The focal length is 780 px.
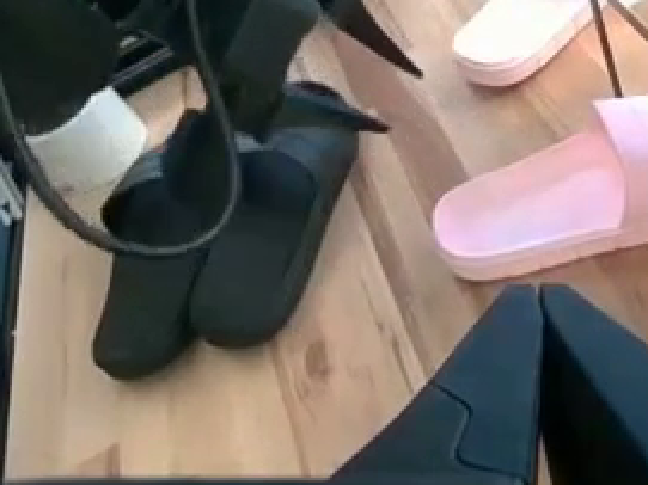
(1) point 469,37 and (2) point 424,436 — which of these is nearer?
(2) point 424,436

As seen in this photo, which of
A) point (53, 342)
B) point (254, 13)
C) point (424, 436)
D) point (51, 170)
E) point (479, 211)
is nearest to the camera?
point (424, 436)

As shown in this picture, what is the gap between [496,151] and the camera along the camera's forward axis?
0.590 m

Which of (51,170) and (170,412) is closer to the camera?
(170,412)

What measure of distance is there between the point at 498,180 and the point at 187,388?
0.892ft

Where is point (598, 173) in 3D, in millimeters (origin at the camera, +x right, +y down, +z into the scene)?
(196, -49, 527)

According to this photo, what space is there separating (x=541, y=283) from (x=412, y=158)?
0.172 metres

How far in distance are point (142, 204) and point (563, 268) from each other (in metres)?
0.348

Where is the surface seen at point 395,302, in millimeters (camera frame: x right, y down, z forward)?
(52, 42, 551)

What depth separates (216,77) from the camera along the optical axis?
0.349 meters

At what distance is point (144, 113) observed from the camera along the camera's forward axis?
0.849 m

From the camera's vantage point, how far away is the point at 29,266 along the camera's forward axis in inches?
30.44

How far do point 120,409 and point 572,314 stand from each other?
56.0 cm

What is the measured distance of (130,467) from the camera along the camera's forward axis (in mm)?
575

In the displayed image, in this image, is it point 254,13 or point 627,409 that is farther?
point 254,13

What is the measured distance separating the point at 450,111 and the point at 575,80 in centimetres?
10.6

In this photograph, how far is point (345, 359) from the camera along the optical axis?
0.542 m

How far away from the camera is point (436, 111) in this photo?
25.41 inches

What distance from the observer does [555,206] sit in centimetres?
52.9

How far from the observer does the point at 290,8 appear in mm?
325

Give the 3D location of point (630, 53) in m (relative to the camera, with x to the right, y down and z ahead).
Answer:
(0.244, -0.151, 0.581)

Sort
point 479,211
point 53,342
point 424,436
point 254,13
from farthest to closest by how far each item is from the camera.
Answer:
point 53,342 → point 479,211 → point 254,13 → point 424,436

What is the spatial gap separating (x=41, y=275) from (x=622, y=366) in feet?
2.410
